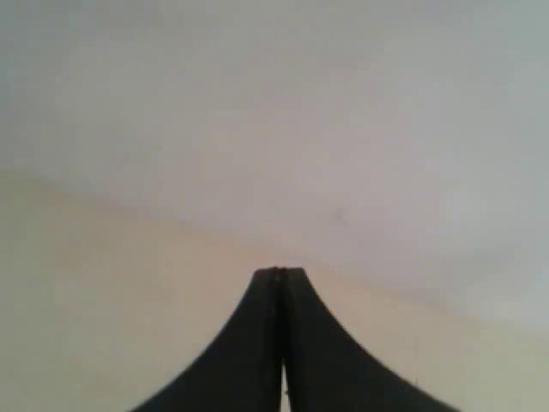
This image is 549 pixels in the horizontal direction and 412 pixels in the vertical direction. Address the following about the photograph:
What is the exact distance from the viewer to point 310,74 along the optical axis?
49.2cm

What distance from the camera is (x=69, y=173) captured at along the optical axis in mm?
607

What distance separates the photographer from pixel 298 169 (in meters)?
0.563

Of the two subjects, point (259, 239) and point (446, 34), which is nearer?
point (446, 34)

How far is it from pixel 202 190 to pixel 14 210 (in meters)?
0.266

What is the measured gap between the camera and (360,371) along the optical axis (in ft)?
0.226

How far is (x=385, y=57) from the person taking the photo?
0.472m

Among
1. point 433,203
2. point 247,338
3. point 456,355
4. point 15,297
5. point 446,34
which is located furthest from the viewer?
point 456,355

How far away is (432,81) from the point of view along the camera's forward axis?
1.563 feet

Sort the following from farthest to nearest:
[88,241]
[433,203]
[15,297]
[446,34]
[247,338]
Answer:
[88,241] > [433,203] > [15,297] > [446,34] > [247,338]

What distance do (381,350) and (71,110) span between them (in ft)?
1.774

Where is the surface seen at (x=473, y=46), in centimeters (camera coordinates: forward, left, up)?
(45.3, -21.3, 14.9)

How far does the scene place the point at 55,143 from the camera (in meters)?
0.584

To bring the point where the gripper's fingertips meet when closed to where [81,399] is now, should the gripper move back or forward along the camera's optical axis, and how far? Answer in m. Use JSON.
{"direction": "forward", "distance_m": 0.299}

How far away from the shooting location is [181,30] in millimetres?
495

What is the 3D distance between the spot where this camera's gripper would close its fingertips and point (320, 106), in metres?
0.414

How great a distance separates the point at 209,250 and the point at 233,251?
0.039m

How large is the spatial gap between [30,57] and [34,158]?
0.144 metres

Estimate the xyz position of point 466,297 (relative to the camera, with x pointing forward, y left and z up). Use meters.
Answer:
(0.639, -0.290, -0.166)

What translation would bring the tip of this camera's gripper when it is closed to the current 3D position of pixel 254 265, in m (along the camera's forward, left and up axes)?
(0.534, 0.030, -0.090)

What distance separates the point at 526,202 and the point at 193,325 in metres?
0.449

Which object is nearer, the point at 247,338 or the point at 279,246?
the point at 247,338

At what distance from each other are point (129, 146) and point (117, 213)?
0.466 feet

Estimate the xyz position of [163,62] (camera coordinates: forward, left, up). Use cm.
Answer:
(51.5, 13.3, 15.1)

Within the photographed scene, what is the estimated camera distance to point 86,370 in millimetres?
444

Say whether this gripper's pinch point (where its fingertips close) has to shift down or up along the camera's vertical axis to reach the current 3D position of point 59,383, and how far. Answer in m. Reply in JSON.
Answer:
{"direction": "down", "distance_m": 0.163}

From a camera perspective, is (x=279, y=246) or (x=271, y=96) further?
(x=279, y=246)
